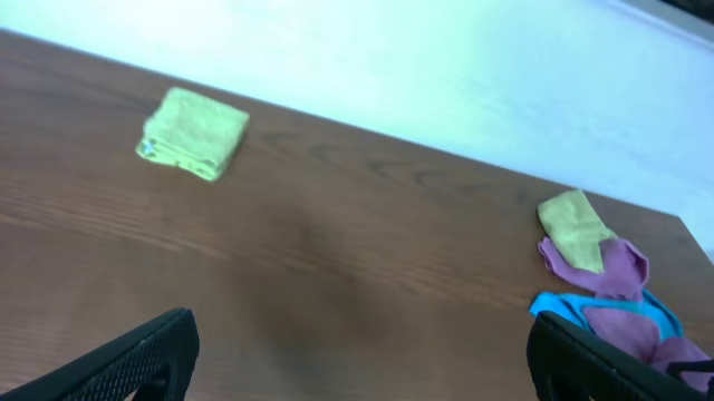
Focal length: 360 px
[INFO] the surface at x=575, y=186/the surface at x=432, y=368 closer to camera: the surface at x=432, y=368
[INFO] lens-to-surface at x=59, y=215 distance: 45 centimeters
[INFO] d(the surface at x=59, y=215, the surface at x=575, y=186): 100 centimeters
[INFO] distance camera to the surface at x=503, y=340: 54 centimeters
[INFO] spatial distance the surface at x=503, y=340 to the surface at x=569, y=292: 20 centimeters
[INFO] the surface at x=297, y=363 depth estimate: 43 centimeters
